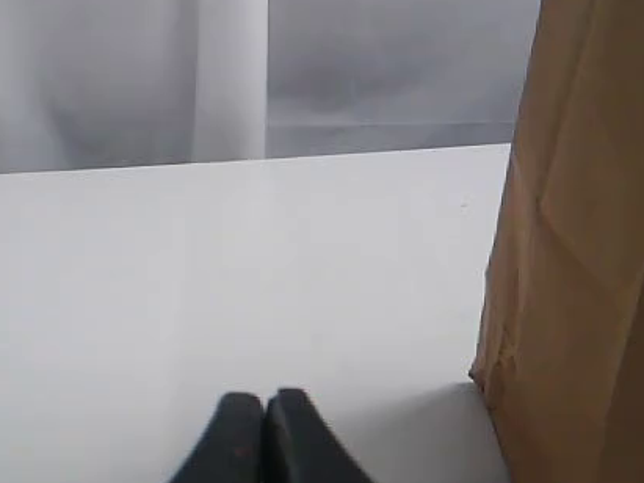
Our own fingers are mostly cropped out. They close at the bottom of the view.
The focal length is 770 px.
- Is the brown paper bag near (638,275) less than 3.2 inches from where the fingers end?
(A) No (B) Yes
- (A)
